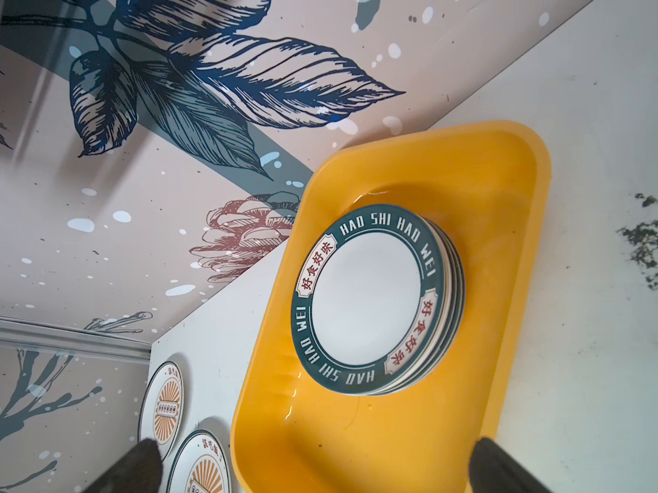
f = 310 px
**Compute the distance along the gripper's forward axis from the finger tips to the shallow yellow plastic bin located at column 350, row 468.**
~5.5 in

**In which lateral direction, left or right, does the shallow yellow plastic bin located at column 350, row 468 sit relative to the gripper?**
Right

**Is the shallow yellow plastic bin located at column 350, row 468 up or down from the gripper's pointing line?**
Down

